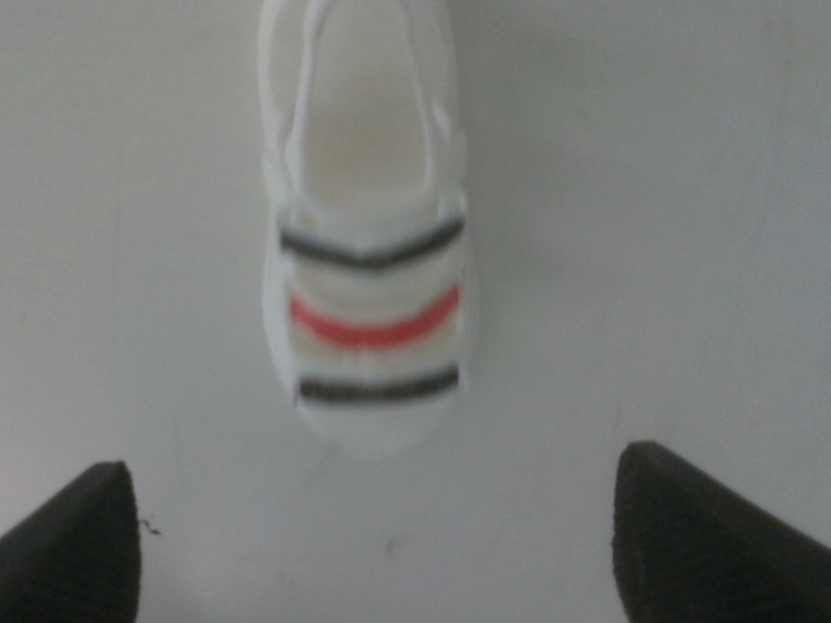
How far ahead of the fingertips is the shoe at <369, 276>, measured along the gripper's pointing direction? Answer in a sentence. Counting only the direction the gripper points, the shoe at <369, 276> is ahead of the jaw tips by 6.8 cm.
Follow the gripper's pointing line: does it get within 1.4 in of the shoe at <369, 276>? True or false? true
